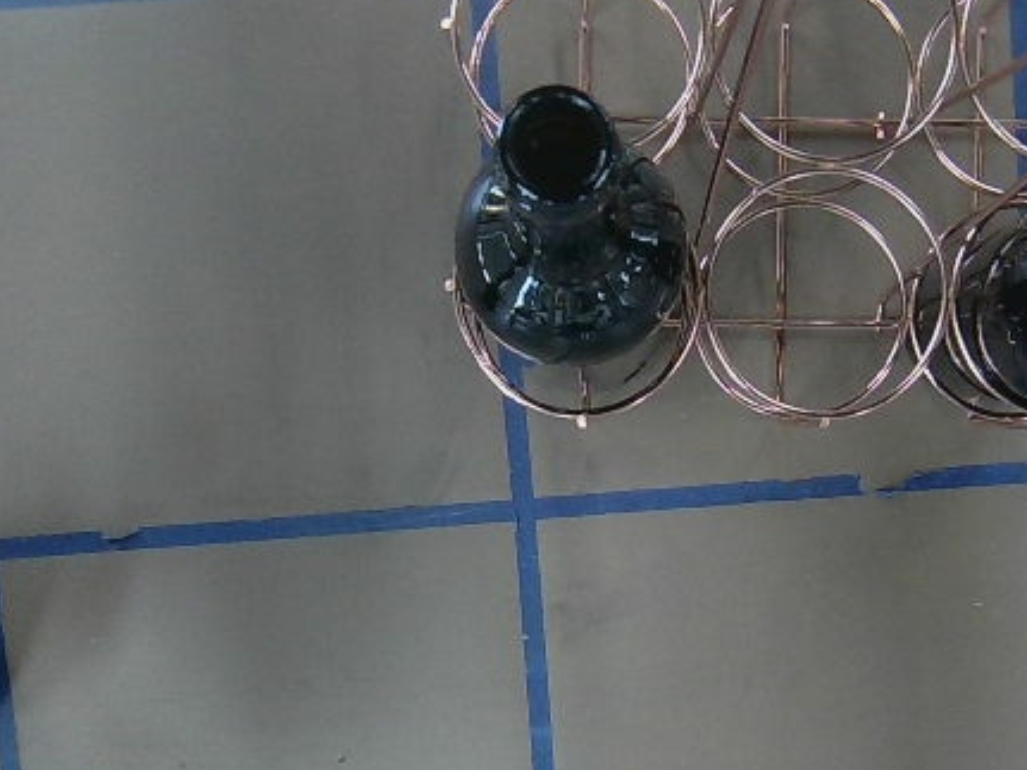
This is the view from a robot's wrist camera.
Question: Range to the bottle at [573, 225]? Give it in mm. Digits only.
Answer: 264

Question: the round lip at [565, 106] broader than 39 millimeters
Answer: No

Question: Find the depth of the round lip at [565, 106]. Give it in mm. Digits only.
Answer: 239

